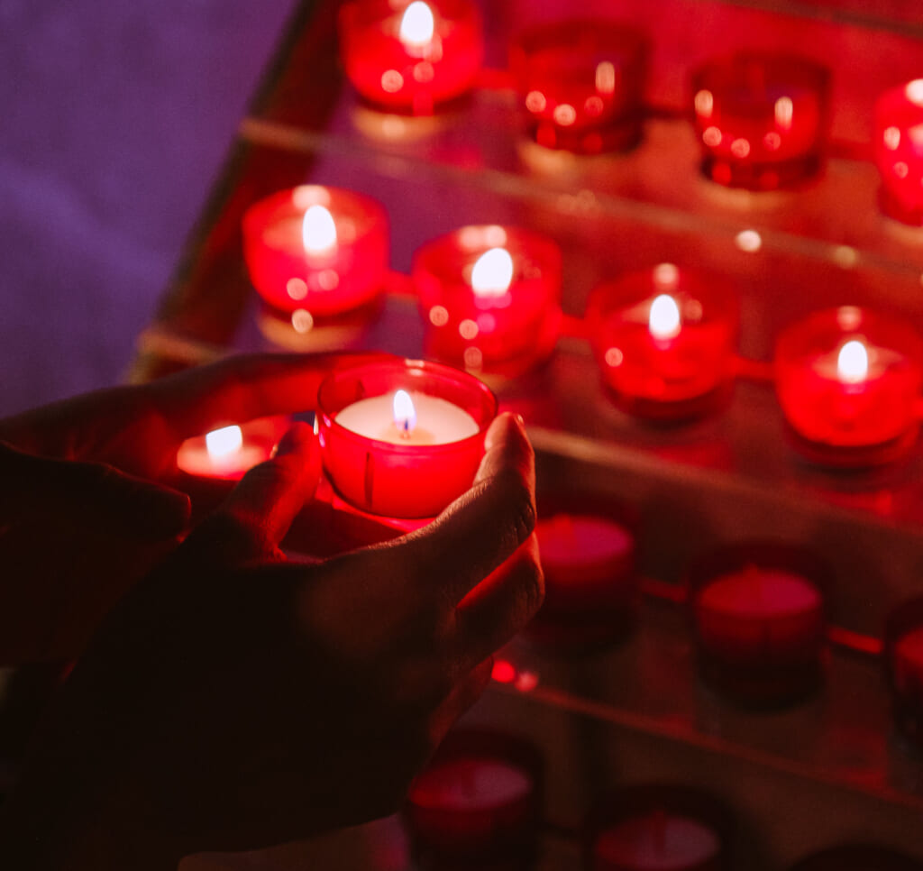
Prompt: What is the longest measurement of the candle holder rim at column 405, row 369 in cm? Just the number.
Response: 4.9

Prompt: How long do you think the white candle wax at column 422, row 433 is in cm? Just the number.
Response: 3.9

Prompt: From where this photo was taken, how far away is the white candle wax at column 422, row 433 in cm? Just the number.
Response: 53.0

